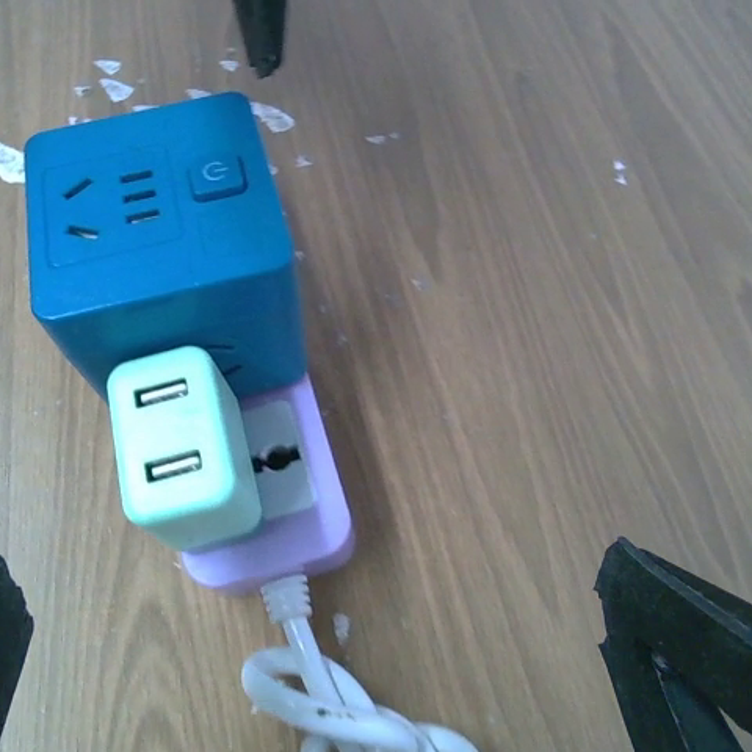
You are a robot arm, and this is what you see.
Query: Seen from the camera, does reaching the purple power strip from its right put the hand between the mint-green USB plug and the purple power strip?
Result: no
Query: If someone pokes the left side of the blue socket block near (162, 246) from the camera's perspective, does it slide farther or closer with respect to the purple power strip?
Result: closer
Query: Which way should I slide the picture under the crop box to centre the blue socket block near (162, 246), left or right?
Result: right
